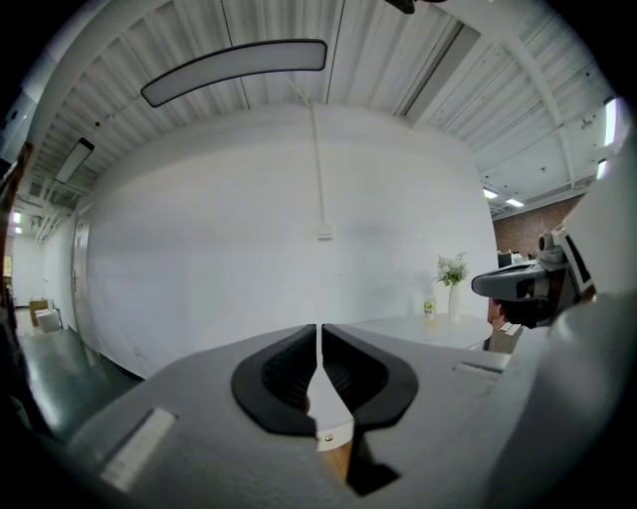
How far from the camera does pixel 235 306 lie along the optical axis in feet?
2.770

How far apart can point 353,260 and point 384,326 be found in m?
0.444

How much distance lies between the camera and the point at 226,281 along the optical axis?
0.852 m

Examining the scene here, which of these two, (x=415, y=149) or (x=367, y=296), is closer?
(x=367, y=296)

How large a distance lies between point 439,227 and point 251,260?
1.418m

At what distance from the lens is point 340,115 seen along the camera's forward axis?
3.433 ft

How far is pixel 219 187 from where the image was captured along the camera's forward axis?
89.7cm

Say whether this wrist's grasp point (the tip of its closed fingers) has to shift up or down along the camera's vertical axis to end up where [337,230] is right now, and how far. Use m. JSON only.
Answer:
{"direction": "up", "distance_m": 0.204}

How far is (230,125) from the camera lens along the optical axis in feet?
3.124

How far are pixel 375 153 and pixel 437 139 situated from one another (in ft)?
3.104

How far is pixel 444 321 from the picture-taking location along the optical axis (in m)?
0.690

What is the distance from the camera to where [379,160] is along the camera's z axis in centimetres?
101.7

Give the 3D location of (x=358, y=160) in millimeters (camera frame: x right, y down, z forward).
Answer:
(302, -703, 1001)

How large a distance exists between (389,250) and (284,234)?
700 mm

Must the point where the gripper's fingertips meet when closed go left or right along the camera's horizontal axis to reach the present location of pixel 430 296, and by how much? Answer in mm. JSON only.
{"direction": "right", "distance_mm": 621}

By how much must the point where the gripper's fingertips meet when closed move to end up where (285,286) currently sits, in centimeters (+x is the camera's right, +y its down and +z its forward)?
(-21.0, 14.7, 77.3)

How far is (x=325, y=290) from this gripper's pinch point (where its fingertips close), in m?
0.811

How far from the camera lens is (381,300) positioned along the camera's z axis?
3.024 feet

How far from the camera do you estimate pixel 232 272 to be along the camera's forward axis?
861mm

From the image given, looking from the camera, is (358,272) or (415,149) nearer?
(358,272)

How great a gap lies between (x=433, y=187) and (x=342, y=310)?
49.47 inches

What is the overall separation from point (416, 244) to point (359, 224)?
0.459m

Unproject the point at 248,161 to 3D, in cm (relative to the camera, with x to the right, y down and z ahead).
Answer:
(-51.0, -67.3, 93.1)

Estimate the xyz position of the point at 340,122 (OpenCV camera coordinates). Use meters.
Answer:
(0.191, -1.125, 1.034)
